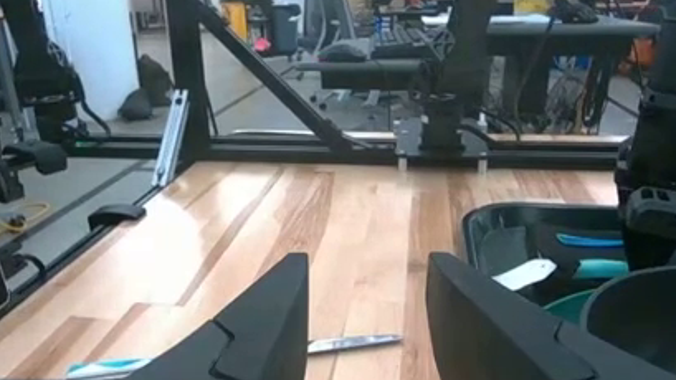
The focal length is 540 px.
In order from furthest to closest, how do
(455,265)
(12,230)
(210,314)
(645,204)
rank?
(12,230) → (210,314) → (645,204) → (455,265)

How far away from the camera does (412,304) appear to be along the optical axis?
1.432 feet

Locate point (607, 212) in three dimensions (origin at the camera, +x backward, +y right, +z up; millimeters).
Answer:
(-560, 274, -23)

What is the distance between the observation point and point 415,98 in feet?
2.504

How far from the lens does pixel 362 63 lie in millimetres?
1281

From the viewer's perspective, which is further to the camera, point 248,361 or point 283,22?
point 283,22

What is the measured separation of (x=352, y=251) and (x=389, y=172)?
0.239m

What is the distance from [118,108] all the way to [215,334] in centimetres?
465.5

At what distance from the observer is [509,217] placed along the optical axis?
1.882ft

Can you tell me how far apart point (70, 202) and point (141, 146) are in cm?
231.6

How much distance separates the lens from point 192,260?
0.515 metres

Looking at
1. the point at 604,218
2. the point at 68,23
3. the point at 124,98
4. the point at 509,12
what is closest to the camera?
the point at 604,218

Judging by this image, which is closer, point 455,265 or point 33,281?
point 455,265

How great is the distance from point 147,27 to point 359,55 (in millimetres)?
4174

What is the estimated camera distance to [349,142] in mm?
781

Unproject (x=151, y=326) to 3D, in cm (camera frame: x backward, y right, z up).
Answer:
(-41.0, -14.4, -10.5)

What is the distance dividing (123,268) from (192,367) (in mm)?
477

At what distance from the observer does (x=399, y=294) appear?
17.73 inches

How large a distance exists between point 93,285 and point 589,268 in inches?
16.64

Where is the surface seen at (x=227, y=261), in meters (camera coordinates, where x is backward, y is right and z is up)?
(-0.510, -0.106, -0.068)

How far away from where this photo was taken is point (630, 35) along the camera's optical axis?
1.161 m

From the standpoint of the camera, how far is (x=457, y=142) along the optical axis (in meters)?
0.751
